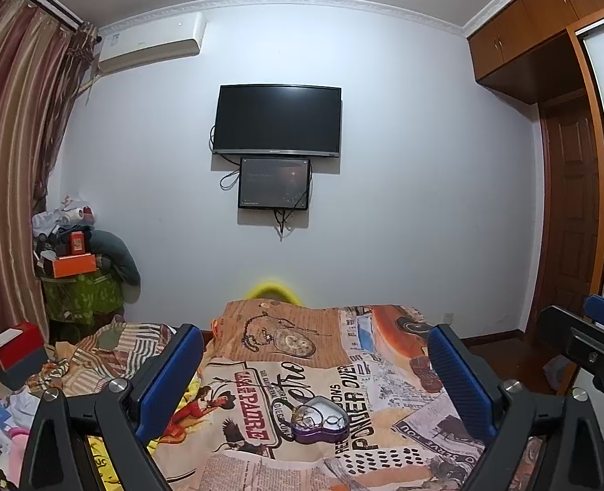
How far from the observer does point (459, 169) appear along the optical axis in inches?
63.59

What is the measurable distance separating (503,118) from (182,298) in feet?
8.82

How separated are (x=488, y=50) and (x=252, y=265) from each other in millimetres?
2254

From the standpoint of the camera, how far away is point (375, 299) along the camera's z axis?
1.70m

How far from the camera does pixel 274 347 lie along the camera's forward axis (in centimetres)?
75.4

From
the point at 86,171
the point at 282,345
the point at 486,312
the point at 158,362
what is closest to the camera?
the point at 158,362

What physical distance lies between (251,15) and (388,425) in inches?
88.74

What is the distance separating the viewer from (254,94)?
144.9 centimetres

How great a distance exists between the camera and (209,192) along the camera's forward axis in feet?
5.17

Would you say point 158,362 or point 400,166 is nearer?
point 158,362

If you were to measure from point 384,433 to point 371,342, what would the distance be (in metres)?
0.51

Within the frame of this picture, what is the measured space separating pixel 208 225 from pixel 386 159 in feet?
3.77

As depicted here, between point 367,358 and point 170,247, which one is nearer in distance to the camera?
point 367,358

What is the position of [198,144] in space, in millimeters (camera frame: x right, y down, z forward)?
(-636, -615, 1539)

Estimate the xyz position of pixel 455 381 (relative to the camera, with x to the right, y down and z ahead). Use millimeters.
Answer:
(59, 53, 87)

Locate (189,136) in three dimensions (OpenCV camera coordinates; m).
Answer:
(-0.705, -0.676, 1.529)

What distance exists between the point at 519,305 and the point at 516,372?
67.8 cm

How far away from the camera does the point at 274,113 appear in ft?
4.82

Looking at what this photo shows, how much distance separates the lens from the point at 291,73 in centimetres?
150.7

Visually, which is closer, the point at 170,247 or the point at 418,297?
the point at 170,247

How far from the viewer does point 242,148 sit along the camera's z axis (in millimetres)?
1485

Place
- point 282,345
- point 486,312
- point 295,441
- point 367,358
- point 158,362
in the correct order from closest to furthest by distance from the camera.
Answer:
point 158,362
point 295,441
point 367,358
point 282,345
point 486,312

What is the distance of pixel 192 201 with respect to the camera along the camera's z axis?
5.175ft
